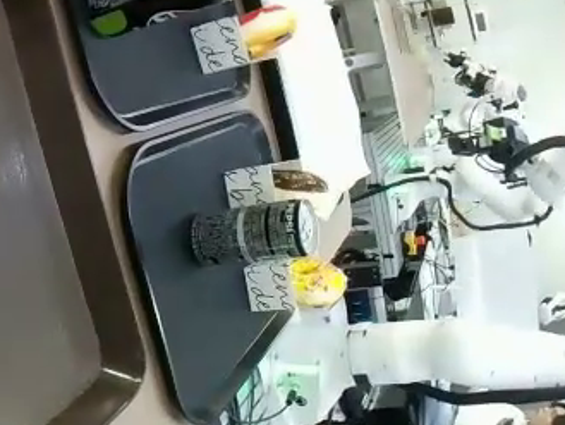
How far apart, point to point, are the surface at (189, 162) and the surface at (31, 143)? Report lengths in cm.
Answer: 22.3 cm.
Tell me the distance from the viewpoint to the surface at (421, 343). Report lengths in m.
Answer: 1.040 m.
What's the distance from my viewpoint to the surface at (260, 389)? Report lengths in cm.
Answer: 104.8 cm.
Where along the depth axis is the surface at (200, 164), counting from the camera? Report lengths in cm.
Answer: 61.1 cm.
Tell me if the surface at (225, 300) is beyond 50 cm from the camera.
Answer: Yes.
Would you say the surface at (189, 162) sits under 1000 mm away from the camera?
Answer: Yes.
